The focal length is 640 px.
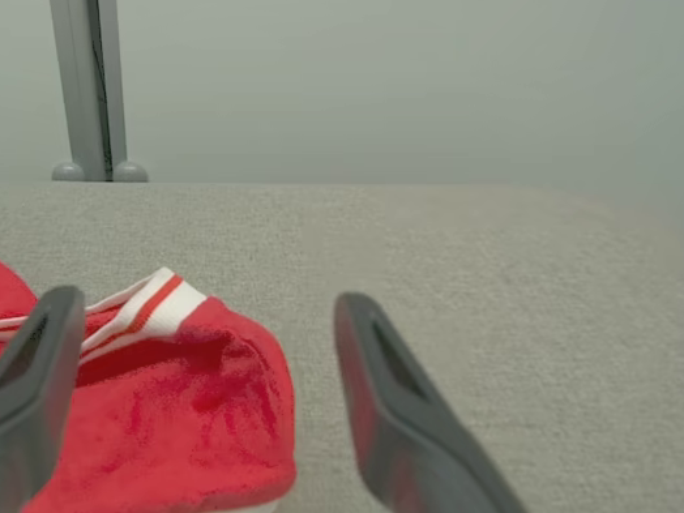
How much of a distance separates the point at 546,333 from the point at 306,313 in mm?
113

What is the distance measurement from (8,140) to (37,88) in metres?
0.073

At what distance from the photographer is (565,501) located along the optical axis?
0.241 meters

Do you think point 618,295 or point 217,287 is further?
point 618,295

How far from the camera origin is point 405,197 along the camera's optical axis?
44.1cm

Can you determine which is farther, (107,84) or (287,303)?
(107,84)

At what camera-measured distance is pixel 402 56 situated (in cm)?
67.5

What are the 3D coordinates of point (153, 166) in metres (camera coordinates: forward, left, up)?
(0.707, 0.213, 0.104)

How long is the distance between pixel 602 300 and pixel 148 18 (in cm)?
49.2

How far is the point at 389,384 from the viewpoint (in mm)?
91

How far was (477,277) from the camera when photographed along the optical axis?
0.354m

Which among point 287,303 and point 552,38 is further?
point 552,38

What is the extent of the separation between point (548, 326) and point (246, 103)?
0.452 m

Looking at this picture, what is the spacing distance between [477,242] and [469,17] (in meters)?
0.359

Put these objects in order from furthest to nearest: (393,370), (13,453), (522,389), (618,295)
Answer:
(618,295) → (522,389) → (393,370) → (13,453)

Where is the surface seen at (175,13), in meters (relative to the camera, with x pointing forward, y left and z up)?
(0.621, 0.164, 0.242)

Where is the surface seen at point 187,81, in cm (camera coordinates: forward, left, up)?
(66.0, 16.1, 18.5)

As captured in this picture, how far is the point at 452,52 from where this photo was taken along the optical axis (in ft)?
2.233

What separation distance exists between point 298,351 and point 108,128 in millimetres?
515

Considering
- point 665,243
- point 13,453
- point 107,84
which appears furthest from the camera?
point 107,84

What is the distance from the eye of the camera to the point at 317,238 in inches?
14.61

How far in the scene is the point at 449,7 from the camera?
0.656 metres

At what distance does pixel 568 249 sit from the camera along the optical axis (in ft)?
1.305
